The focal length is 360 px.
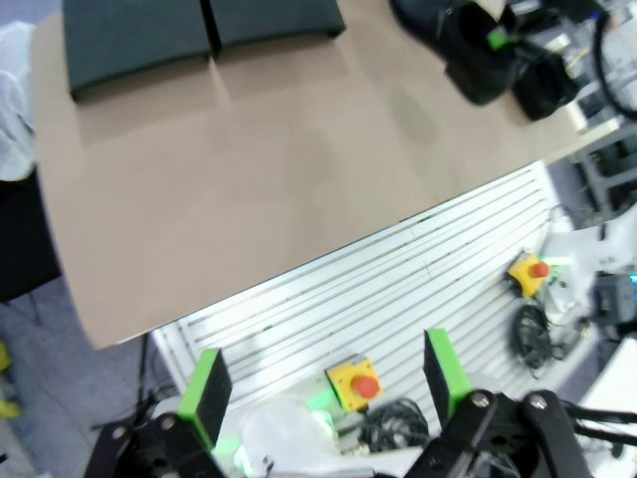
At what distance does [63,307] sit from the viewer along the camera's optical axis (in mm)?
1131

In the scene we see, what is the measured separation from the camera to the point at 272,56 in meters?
0.544

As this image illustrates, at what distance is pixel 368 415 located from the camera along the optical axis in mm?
633

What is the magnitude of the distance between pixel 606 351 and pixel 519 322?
2.040 metres

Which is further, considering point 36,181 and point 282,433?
point 36,181

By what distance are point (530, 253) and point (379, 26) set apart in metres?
0.611

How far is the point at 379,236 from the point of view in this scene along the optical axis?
0.704 meters

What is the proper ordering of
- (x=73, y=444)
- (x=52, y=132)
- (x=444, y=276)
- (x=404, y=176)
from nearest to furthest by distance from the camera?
(x=52, y=132), (x=404, y=176), (x=444, y=276), (x=73, y=444)

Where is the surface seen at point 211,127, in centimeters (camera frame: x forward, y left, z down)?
(49.8, 15.9, -17.2)

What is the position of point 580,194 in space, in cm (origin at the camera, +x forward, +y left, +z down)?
(207.9, -185.8, -35.7)

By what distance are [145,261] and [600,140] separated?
2.830 meters

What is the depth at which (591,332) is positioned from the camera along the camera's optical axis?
86.0 centimetres

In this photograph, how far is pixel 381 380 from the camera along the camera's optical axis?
0.662m

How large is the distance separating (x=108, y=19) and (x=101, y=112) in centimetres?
14.3

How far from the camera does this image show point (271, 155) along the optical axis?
1.701 feet

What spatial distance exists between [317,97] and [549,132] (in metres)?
0.612

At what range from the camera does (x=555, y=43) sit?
1.009 meters

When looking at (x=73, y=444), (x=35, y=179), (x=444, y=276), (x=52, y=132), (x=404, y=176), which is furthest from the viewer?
(x=73, y=444)

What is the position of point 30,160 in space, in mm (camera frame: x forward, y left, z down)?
(795, 847, -246)

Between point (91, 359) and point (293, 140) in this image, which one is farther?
point (91, 359)

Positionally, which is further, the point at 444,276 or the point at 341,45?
the point at 444,276

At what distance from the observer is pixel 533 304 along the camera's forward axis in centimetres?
78.3

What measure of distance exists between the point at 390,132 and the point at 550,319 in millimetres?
663
